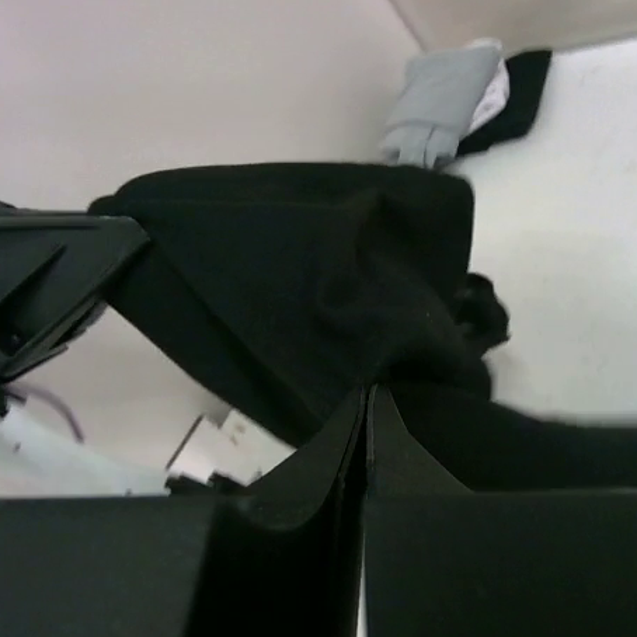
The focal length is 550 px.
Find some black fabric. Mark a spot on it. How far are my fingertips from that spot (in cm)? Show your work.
Where the fingertips would meet: pixel (369, 396), depth: about 14.9 cm
Black fabric: pixel (528, 68), depth: about 74.1 cm
Ahead = object depth - fingertip depth = 74.1 - 14.9 = 59.2 cm
Right of the fingertips: about 19.4 cm
Down from the fingertips: about -36.7 cm
Total distance = sqrt(ahead^2 + right^2 + down^2) = sqrt(59.2^2 + 19.4^2 + (-36.7)^2) = 72.3 cm
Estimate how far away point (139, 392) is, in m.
0.786
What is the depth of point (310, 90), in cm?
86.2
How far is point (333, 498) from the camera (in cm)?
7.7
